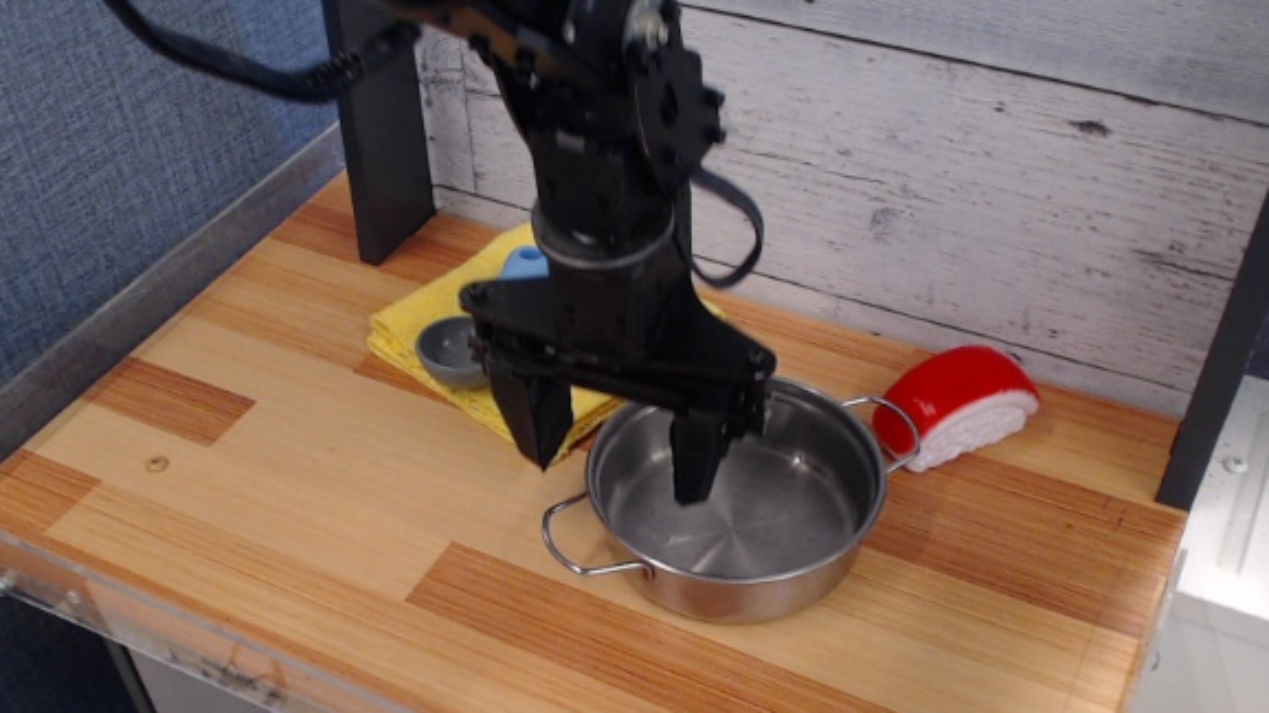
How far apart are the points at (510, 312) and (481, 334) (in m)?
0.022
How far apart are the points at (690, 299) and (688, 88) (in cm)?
8.4
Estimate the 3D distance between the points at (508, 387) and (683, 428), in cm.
6.0
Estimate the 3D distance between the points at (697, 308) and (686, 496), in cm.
6.6
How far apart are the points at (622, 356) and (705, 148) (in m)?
0.068
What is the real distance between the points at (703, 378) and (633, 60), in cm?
11.9
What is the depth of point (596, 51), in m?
0.298
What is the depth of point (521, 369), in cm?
42.4
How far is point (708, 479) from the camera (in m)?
0.429
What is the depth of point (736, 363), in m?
0.396
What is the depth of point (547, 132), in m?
0.344
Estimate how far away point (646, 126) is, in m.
0.328
